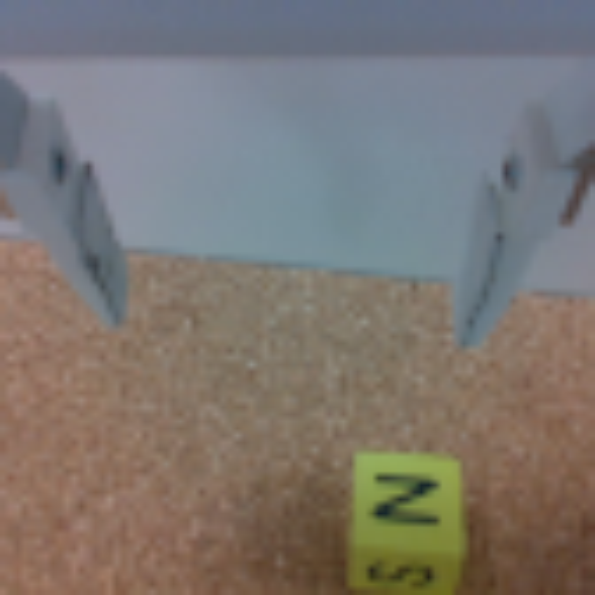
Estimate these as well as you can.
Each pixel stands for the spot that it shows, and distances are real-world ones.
The point at (527, 428) and the point at (407, 279) sit about 94mm from each other.
In this photo, of the point at (541, 548) and the point at (407, 279), the more distant one is the point at (407, 279).
Going straight from the point at (350, 201) to the point at (371, 577) covers 186mm.
Along the depth axis, the point at (322, 187) lies beyond the point at (527, 428) by 71mm.
